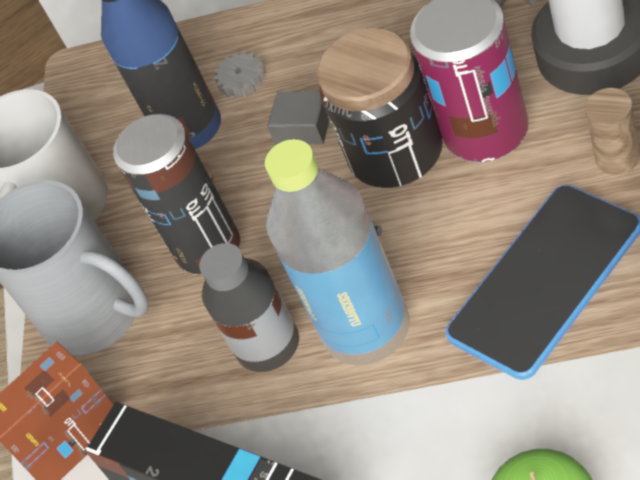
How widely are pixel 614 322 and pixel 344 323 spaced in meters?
0.183

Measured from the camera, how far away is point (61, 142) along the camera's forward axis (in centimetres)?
112.7

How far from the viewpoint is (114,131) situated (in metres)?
1.239

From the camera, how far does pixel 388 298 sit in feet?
3.291

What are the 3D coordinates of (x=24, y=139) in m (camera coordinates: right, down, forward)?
(-0.238, -0.081, 1.196)

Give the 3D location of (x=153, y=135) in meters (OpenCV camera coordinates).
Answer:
(-0.116, -0.073, 1.035)

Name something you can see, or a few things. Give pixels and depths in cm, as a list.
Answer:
- bottle (247, 309): 100.0 cm
- jar (379, 107): 105.2 cm

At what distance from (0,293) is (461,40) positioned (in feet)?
4.992

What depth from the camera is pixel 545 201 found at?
3.507ft

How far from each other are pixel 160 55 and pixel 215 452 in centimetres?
33.7

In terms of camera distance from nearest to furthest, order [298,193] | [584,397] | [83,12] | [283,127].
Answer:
[298,193] → [584,397] → [283,127] → [83,12]

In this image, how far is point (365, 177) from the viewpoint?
1.117 meters

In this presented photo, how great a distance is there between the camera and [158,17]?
110.9cm

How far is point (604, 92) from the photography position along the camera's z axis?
3.434 ft

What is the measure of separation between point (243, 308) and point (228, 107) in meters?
0.270

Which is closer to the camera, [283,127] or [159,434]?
[159,434]

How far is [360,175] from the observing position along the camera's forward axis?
1120 mm

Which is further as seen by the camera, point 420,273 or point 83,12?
point 83,12
